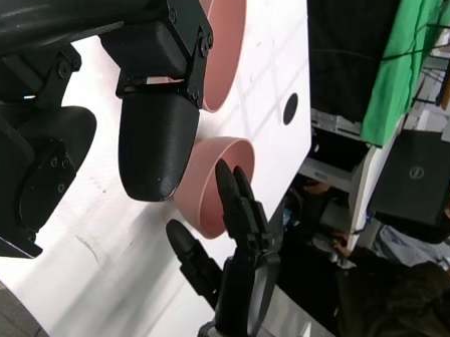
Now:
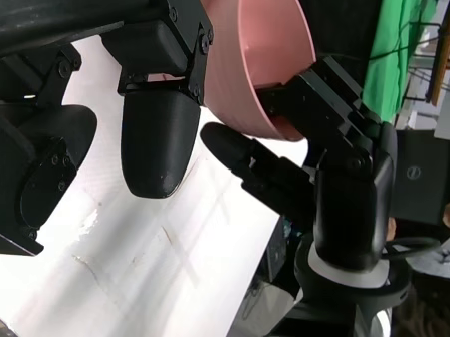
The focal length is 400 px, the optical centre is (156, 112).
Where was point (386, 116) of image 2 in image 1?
[392, 116]
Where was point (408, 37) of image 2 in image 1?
[424, 40]
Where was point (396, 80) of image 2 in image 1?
[407, 81]
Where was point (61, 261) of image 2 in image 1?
[64, 240]
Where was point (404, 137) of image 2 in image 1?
[411, 137]
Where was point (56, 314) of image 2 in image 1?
[57, 287]
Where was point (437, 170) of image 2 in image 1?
[440, 172]
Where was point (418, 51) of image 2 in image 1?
[435, 52]
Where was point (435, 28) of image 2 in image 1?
out of view
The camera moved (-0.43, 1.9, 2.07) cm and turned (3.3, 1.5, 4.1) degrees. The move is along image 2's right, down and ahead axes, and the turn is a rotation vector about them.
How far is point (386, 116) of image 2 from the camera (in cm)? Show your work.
Same point in image 1: (392, 116)
Lens distortion: small
Corrected for the turn = (392, 116) rotated by (-3.3, -1.5, -4.1) degrees = (379, 123)
Disparity in x = 379 - 386 = -7 px, too small to triangulate
Depth by eye ≈ 108.4 cm
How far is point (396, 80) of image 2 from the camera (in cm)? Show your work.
Same point in image 1: (407, 81)
Lens distortion: small
Corrected for the turn = (407, 81) rotated by (-3.3, -1.5, -4.1) degrees = (390, 87)
Disparity in y = 87 - 80 = 7 px, too small to triangulate
Depth by eye ≈ 108.0 cm
